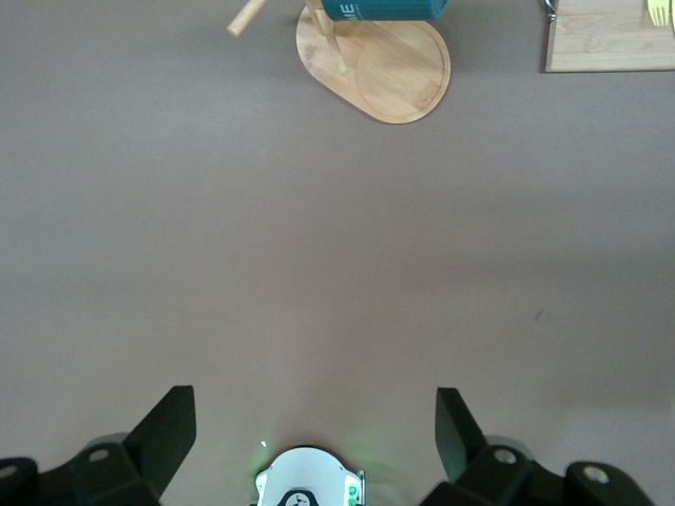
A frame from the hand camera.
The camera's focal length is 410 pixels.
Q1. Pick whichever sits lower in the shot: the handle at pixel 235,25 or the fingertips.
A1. the fingertips

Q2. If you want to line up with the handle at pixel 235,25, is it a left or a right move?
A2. left

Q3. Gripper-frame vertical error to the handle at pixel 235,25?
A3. 23 cm up

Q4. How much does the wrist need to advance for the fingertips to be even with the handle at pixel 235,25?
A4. 17 cm

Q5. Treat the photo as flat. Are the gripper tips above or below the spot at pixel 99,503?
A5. above

